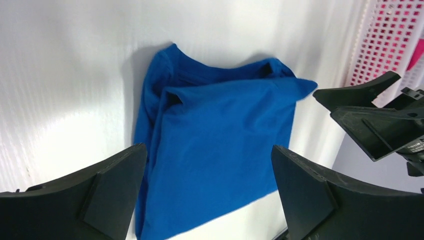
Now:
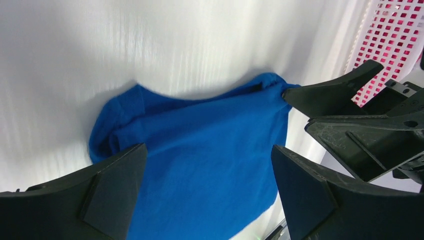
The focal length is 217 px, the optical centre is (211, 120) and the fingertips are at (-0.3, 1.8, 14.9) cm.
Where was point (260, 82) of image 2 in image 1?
[267, 64]
